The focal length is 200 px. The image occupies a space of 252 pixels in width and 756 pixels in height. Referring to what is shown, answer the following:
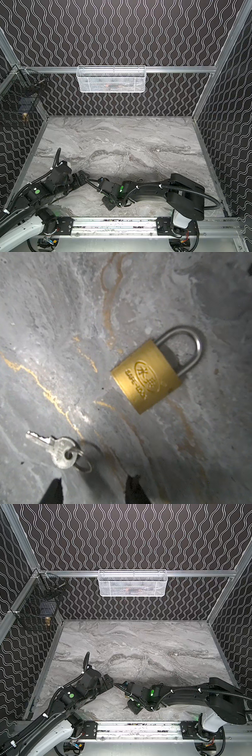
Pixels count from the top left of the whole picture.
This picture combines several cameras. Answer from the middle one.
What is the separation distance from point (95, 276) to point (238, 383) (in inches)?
3.37

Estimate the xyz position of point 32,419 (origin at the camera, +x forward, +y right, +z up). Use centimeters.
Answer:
(11.0, -5.5, -2.3)

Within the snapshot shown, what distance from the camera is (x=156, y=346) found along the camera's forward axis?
94mm

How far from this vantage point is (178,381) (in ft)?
0.315

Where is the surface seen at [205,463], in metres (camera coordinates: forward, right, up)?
(0.109, 0.038, -0.040)

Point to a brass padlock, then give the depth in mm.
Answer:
[149, 375], 95 mm

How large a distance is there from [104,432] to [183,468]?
0.146 ft

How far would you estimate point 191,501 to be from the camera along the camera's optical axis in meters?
0.111

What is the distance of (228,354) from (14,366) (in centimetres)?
11.2

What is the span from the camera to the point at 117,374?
0.096 metres

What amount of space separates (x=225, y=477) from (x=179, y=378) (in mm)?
54

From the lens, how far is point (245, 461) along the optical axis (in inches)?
4.25

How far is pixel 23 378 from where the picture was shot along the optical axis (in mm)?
108

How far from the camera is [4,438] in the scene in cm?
11.2

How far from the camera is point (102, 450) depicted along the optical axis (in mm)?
110

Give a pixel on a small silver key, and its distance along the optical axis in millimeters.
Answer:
(63, 450), 111 millimeters
